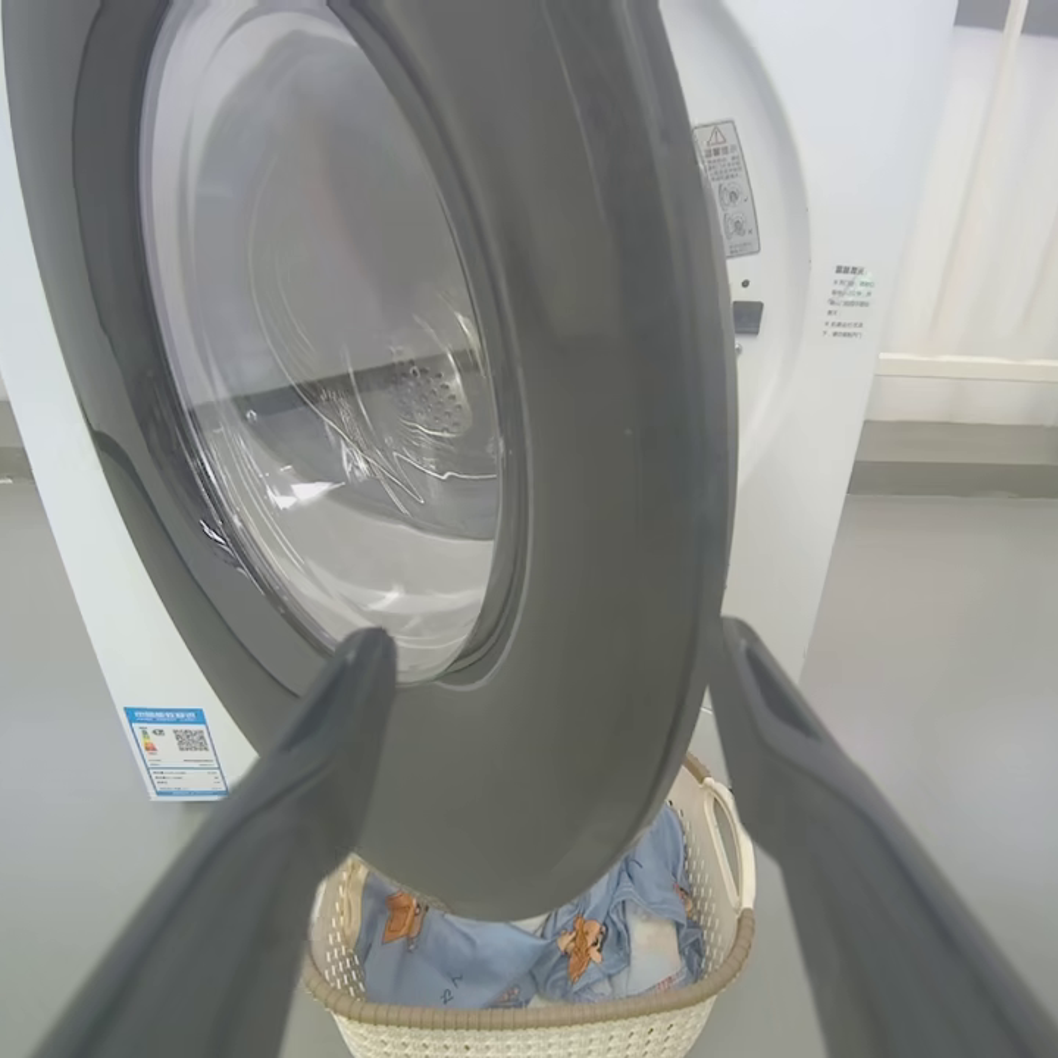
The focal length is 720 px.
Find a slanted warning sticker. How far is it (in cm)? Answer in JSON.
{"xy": [717, 137], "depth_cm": 43.3}
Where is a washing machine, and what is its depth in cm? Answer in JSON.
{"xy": [494, 299], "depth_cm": 14.6}
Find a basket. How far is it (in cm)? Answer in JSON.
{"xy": [651, 1023], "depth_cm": 41.3}
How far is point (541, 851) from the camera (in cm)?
22.5
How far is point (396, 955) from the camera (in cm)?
49.9
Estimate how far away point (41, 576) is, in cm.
101.1
